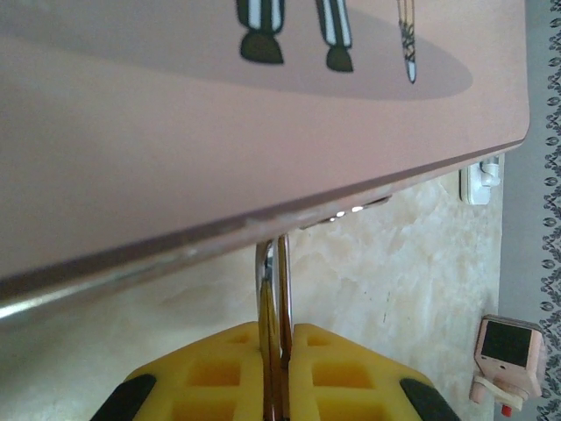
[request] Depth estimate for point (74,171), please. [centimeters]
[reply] ~3.9 centimetres
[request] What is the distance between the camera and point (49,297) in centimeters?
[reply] ~3.8 centimetres
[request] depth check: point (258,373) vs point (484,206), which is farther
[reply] point (484,206)
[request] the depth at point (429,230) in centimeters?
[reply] ~28.9 centimetres
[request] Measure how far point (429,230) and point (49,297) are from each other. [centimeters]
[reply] ~29.5 centimetres
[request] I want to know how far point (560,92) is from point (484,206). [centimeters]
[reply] ~25.7 centimetres
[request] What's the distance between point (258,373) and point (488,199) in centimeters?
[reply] ~38.2 centimetres
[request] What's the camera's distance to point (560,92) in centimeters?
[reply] ~49.8 centimetres
